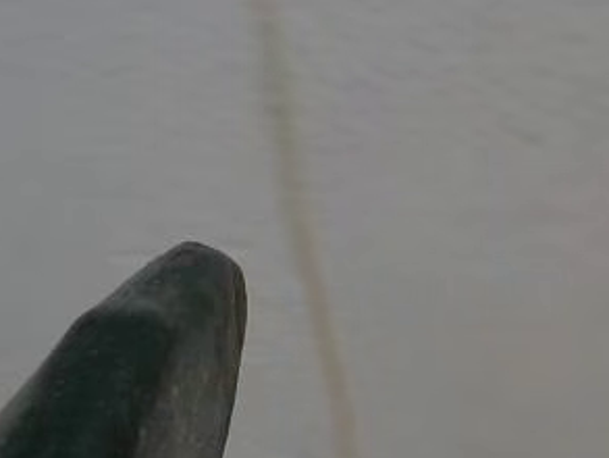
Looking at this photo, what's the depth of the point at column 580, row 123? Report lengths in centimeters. 24.2cm
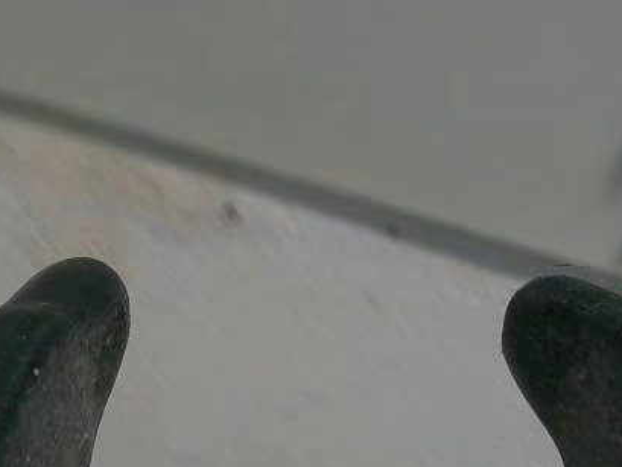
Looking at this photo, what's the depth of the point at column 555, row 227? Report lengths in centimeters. 20.7cm
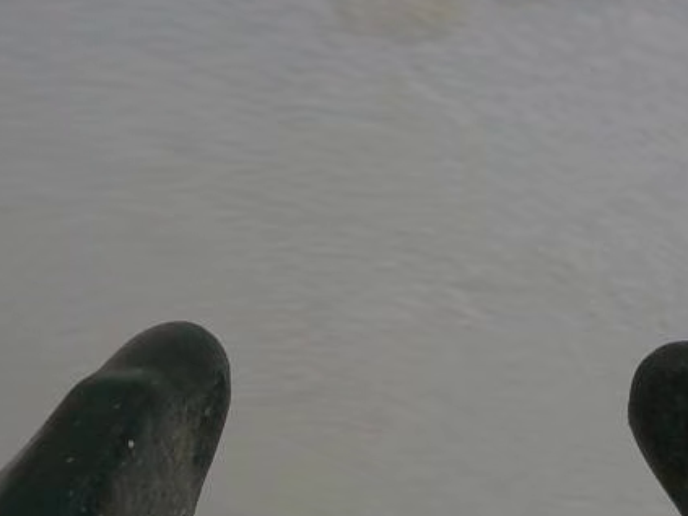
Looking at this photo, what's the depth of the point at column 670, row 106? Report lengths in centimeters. 20.6cm
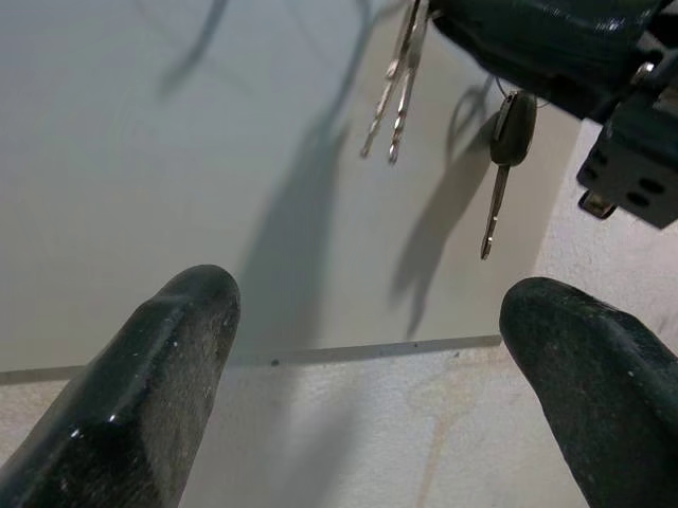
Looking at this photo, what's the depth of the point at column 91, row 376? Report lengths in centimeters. 6.0cm
